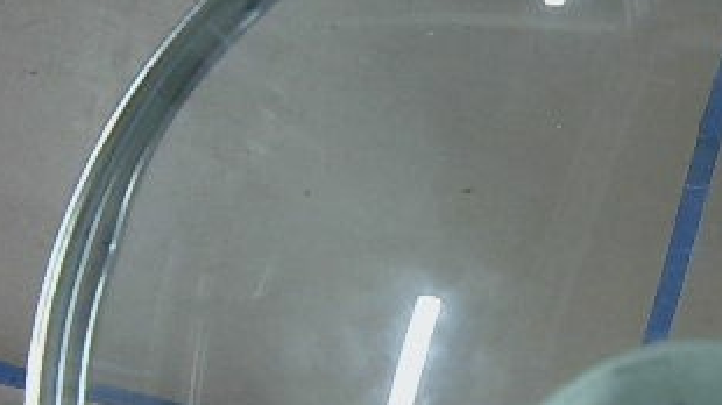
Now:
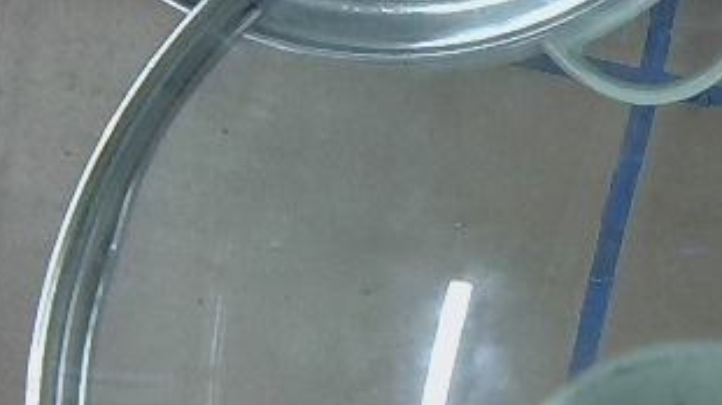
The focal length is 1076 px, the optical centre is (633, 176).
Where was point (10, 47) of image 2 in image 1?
out of view
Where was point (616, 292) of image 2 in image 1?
[711, 199]
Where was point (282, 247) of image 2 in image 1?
[391, 141]
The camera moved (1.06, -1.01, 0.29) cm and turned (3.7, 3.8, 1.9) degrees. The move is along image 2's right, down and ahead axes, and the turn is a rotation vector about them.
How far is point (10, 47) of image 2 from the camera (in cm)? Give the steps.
In image 1: out of view, so can't triangulate
Depth ~ 41.6 cm
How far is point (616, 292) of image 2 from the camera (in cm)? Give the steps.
In image 1: (711, 199)
Lens distortion: small
Without the rotation = (711, 199) rotated by (-3.7, -3.8, -1.9) degrees = (642, 267)
Disparity in x = 642 - 616 = 26 px
Pixels from centre = 642 - 633 = 9 px
Depth = (focal length * move right - pixels from centre * move ahead) / disparity = (1076 * 1.06 - 9 * 0.29) / 26 = (1140.56 - 2.61) / 26 = 1137.95 / 26 = 43.8 cm
